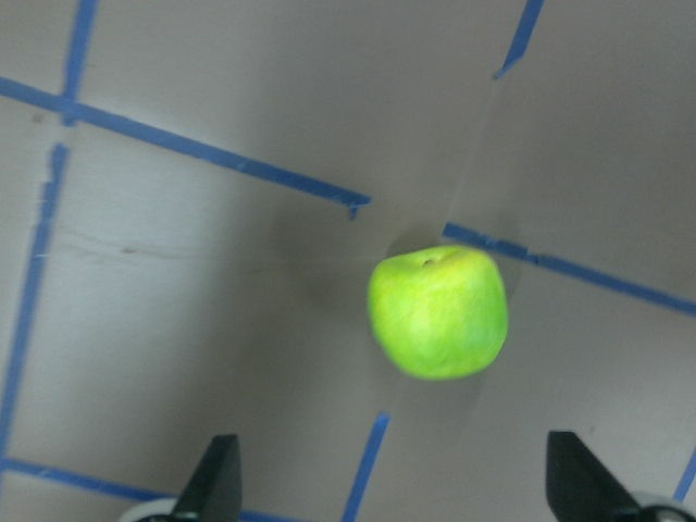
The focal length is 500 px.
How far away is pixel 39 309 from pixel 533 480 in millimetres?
358

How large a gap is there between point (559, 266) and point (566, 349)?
0.197 feet

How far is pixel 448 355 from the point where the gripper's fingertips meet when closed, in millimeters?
113

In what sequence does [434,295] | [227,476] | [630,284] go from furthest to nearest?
1. [630,284]
2. [434,295]
3. [227,476]

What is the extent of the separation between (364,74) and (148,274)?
181 millimetres

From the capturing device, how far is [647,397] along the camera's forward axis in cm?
36.6

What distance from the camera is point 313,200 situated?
0.315 m

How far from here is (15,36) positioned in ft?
0.925

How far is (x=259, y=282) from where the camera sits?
0.323 metres

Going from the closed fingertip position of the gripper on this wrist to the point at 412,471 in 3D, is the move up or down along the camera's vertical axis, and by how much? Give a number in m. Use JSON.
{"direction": "down", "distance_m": 0.092}

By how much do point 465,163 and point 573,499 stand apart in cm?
22.9

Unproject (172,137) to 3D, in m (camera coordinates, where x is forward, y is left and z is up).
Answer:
(0.300, 0.106, 0.075)

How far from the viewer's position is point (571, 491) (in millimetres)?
128

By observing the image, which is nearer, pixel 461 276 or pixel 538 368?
pixel 461 276

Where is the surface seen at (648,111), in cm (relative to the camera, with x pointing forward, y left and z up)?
(32.4, -19.2, 9.8)

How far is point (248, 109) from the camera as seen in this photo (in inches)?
11.85

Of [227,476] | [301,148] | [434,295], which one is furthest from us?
[301,148]

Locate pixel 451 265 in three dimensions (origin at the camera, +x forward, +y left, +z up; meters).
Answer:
(0.271, -0.054, -0.002)

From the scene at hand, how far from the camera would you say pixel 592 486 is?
0.384ft

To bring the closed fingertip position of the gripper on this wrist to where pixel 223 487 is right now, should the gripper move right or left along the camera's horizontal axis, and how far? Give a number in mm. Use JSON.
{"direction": "left", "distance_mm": 45}

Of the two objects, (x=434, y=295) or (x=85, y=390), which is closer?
(x=434, y=295)

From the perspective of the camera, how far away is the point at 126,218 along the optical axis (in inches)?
12.11

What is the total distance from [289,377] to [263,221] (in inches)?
4.18

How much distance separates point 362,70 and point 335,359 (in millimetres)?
185

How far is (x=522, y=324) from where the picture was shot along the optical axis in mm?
345

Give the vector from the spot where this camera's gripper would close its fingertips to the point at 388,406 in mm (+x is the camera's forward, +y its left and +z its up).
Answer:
(188, -14, -41)

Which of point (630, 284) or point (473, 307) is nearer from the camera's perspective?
point (473, 307)
